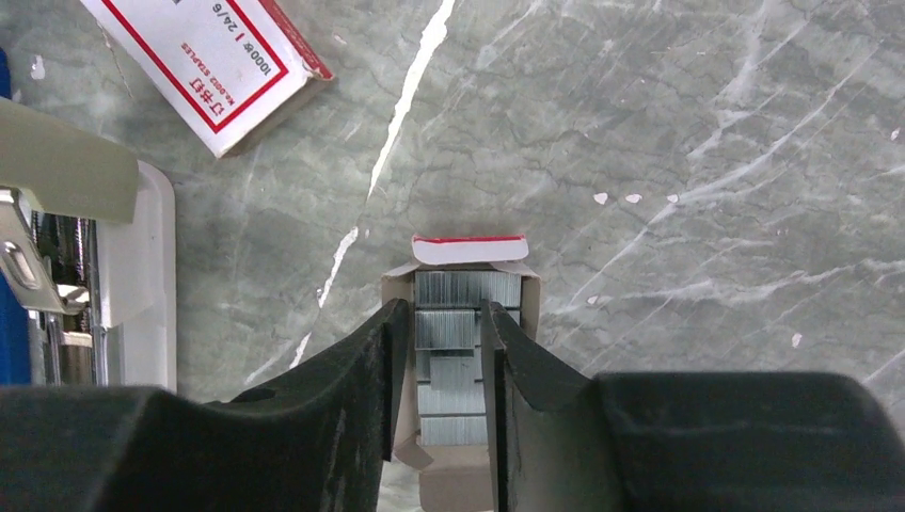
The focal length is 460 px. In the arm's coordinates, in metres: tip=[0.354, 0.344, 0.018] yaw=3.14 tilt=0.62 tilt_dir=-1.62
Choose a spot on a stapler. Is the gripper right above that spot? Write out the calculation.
Stapler: at (85, 197)
Going straight down, the gripper lands at: (443, 309)
Gap right in the picture ≈ -0.081 m
Gap up in the picture ≈ 0.041 m
Picture right, in the arm's axes = (cos(yaw), sin(yaw)) = (cos(3.14), sin(3.14)) = (-1.000, 0.002)
Picture up, in the arm's axes = (-sin(yaw), cos(yaw)) = (-0.002, -1.000)
Move = gap right × picture right + gap up × picture up = -0.081 × (-1.000, 0.002) + 0.041 × (-0.002, -1.000) = (0.081, -0.041) m
Goal = tip + move = (0.354, 0.344) + (0.081, -0.041) = (0.435, 0.303) m
Length of the move = √(0.081² + (-0.041)²) = 0.091 m
Lined up (within 0.02 m)? 0.091 ≥ 0.02, so no
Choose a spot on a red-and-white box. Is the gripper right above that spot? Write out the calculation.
Red-and-white box: at (227, 59)
Going straight down, the gripper lands at: (443, 309)
Gap right in the picture ≈ -0.055 m
Gap up in the picture ≈ 0.075 m
Picture right, in the arm's axes = (cos(yaw), sin(yaw)) = (cos(3.14), sin(3.14)) = (-1.000, 0.002)
Picture up, in the arm's axes = (-sin(yaw), cos(yaw)) = (-0.002, -1.000)
Move = gap right × picture right + gap up × picture up = -0.055 × (-1.000, 0.002) + 0.075 × (-0.002, -1.000) = (0.055, -0.075) m
Goal = tip + move = (0.354, 0.344) + (0.055, -0.075) = (0.409, 0.269) m
Length of the move = √(0.055² + (-0.075)²) = 0.093 m
Lined up (within 0.02 m)? 0.093 ≥ 0.02, so no
